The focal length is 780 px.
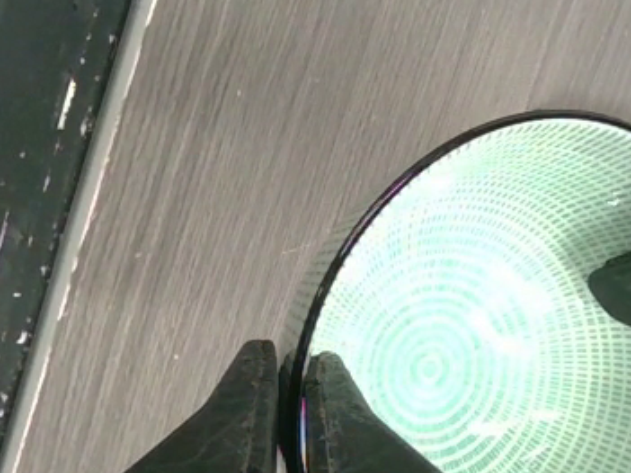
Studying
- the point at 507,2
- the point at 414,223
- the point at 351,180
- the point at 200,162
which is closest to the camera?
the point at 414,223

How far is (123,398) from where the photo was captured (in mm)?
324

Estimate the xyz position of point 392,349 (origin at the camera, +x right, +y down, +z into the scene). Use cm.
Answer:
(1.7, 2.5, 17.2)

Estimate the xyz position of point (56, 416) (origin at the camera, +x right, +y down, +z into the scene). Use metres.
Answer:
(-0.104, 0.072, 0.307)

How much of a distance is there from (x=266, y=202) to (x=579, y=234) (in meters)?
0.18

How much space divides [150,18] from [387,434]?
0.22 m

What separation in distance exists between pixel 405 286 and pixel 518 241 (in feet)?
0.09

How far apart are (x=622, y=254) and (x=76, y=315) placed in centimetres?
20.5

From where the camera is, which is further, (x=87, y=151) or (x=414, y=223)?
(x=87, y=151)

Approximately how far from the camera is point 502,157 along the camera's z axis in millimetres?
156

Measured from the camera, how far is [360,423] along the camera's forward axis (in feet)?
0.33

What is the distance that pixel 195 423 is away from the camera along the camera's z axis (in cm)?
10.0

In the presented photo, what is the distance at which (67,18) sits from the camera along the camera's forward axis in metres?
0.26

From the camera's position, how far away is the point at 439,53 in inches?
14.76

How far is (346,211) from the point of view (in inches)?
14.60

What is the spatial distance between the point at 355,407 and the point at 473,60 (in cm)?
31.7

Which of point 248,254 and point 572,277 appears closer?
point 572,277

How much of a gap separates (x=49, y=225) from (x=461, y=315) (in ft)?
0.55

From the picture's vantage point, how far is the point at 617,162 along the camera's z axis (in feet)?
0.53

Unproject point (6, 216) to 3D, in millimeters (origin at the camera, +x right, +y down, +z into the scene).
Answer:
(-108, -7, 270)

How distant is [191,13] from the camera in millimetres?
291

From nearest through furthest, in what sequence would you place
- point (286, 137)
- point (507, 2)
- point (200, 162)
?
point (200, 162), point (286, 137), point (507, 2)
